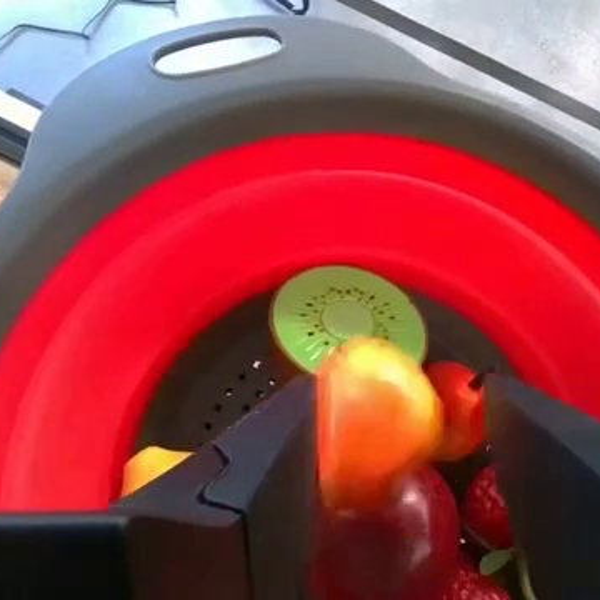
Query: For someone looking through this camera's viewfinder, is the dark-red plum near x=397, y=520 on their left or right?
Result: right
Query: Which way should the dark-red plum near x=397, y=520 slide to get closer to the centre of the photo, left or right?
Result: left
